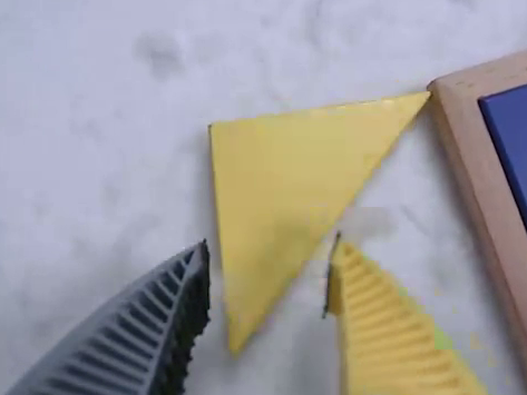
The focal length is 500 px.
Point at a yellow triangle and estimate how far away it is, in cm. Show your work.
Position in the image: (289, 170)
Edge pixels: (210, 132), (333, 224)
Size in pixels = √((333 - 210)² + (224 - 132)²) = 154 px
Real size ≈ 4.8 cm
Depth = focal length · real size / size in pixels = 500 · 4.8 / 154 = 15.6 cm
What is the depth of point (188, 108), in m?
0.168
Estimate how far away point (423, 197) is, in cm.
15.7
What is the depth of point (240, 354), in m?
0.155
